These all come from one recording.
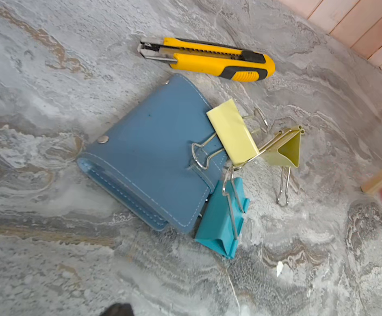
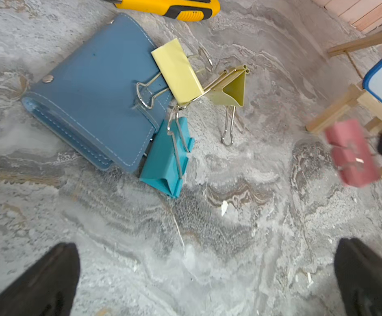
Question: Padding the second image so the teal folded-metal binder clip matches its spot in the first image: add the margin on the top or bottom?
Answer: Top.

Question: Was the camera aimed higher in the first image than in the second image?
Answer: Yes.

